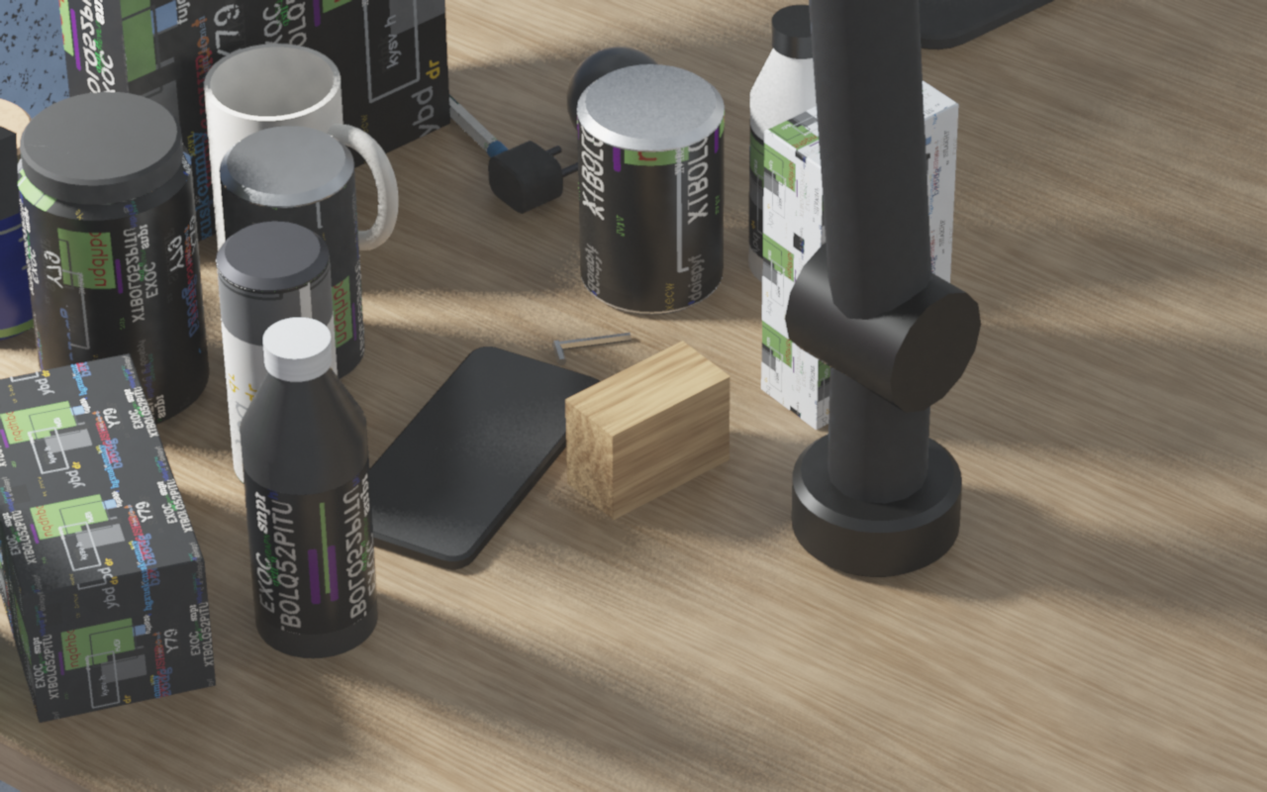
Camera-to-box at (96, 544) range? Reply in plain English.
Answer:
Seen from the camera, the box at (96, 544) lies at a depth of 1.94 m.
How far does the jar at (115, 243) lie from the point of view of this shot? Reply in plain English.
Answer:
In this image, the depth of the jar at (115, 243) is roughly 2.05 m.
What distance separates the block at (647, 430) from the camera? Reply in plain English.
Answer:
The picture puts the block at (647, 430) at a depth of 2.05 m.
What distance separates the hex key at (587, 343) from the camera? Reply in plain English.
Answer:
The camera is separated from the hex key at (587, 343) by 2.17 m.
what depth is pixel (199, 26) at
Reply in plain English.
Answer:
Along the camera's viewing axis, pixel (199, 26) is 2.17 m out.
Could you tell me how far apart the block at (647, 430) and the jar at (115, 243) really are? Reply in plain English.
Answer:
A straight line from the block at (647, 430) to the jar at (115, 243) would be 0.27 m long.
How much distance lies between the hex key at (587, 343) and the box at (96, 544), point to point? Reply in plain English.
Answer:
The Euclidean distance from the hex key at (587, 343) to the box at (96, 544) measures 0.34 m.
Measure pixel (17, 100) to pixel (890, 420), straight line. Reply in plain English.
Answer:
The segment joining pixel (17, 100) and pixel (890, 420) has a length of 0.90 m.
